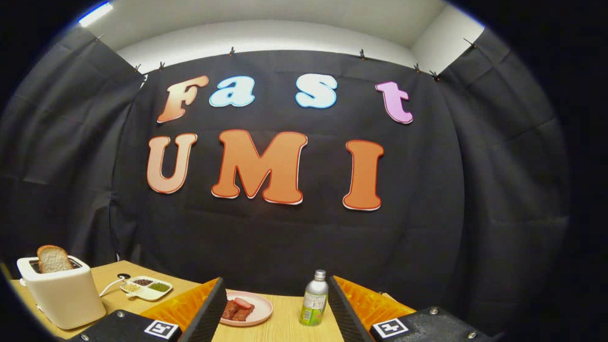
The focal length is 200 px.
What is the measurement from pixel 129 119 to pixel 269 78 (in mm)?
873

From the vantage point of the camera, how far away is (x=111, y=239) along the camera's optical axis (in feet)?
2.12

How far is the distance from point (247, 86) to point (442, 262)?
1.26 meters

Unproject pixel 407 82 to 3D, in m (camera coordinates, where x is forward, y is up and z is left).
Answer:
(0.881, 0.557, -0.559)

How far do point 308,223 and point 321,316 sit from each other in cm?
37.7

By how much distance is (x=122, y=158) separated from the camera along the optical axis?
2.583 ft

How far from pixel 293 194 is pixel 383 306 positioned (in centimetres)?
63.5

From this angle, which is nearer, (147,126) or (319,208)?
(319,208)

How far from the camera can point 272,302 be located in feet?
1.52

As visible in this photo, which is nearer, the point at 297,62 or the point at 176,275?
the point at 176,275

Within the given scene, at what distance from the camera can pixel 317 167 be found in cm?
73.8

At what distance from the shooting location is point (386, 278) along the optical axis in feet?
2.10

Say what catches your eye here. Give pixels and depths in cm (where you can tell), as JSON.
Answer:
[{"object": "bread slice", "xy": [53, 258]}, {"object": "toaster", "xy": [64, 297]}, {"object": "bottle", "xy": [314, 300], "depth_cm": 35.1}]

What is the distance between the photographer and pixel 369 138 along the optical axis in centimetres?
77.4

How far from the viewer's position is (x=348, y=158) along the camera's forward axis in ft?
2.45

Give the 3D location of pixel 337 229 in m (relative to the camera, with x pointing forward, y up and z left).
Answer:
(0.680, -0.231, -0.123)

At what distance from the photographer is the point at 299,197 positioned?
70.8 centimetres

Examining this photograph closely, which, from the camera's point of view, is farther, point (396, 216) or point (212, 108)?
point (212, 108)
